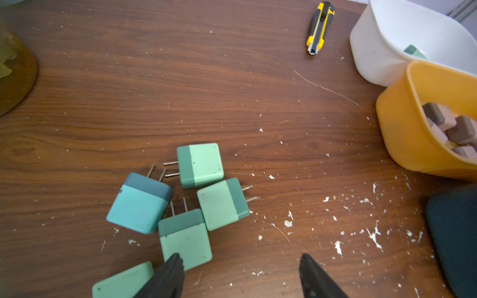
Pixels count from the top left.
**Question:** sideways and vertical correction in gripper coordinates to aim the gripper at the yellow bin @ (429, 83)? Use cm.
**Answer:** 32.8 cm right, 7.2 cm up

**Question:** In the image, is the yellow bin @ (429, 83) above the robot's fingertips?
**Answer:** yes

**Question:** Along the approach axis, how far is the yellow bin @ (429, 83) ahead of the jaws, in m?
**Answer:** 0.252 m

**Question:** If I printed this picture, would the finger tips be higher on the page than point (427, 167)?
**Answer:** no

